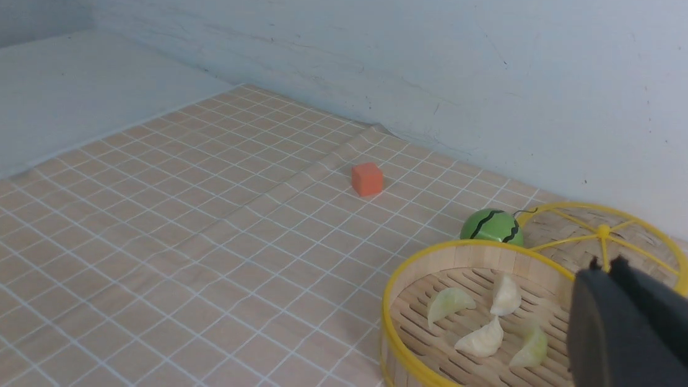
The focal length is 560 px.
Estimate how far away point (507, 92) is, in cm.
86.1
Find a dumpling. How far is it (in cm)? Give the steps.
Pixel: (480, 342)
Edge pixels: (466, 353), (502, 330)
Size in the image = √((502 − 466)² + (353 − 330)²) = 43 px
Real size ≈ 4.4 cm
Distance from the camera = focal length × real size ÷ size in the image = 560 × 4.4 ÷ 43 = 57.3 cm
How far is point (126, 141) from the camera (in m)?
1.002
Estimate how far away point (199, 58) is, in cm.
131.2
